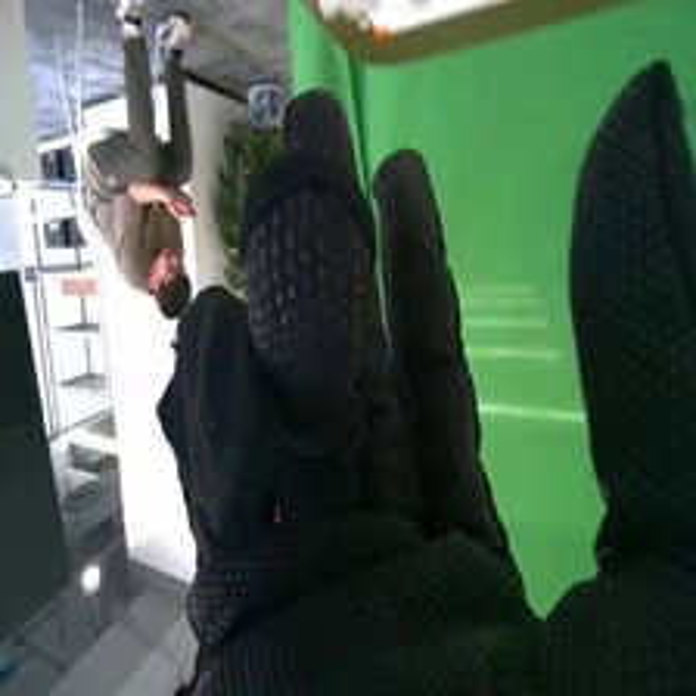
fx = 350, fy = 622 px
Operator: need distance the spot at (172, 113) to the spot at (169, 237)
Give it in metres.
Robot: 0.41 metres
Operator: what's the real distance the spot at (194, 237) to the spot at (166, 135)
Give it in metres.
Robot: 0.59 metres
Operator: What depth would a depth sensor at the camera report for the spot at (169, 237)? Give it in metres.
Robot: 2.02 metres
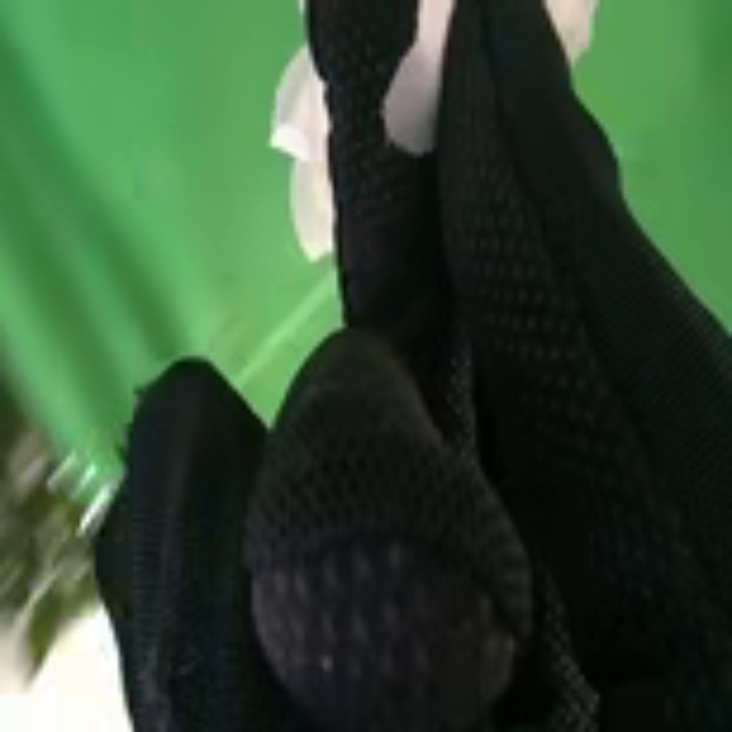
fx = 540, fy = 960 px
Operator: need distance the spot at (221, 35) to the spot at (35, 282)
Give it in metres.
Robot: 0.49 metres
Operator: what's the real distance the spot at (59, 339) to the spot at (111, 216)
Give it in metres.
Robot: 0.18 metres
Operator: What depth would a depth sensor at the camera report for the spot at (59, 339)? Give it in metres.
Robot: 1.14 metres
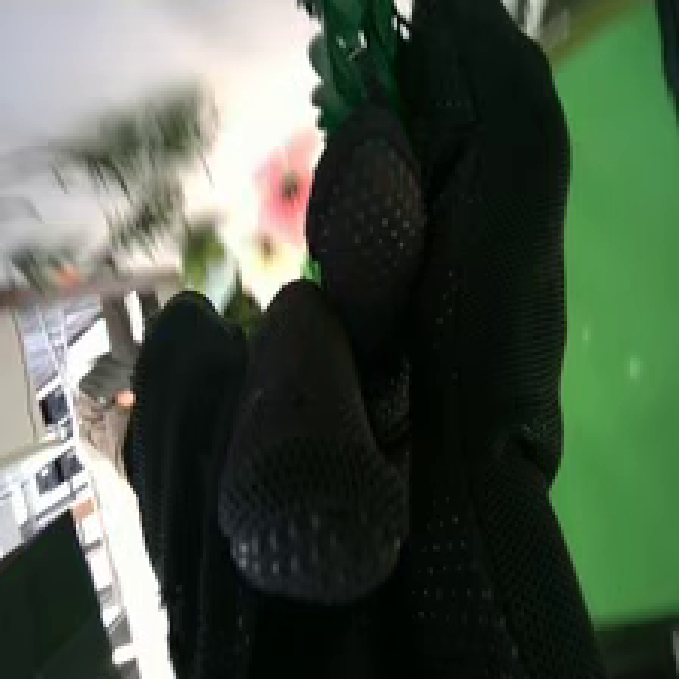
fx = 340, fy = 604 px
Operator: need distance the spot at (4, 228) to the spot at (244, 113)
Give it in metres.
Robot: 0.11 metres
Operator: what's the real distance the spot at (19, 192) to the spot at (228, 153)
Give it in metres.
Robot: 0.09 metres
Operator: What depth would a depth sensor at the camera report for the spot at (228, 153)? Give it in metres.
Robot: 0.20 metres
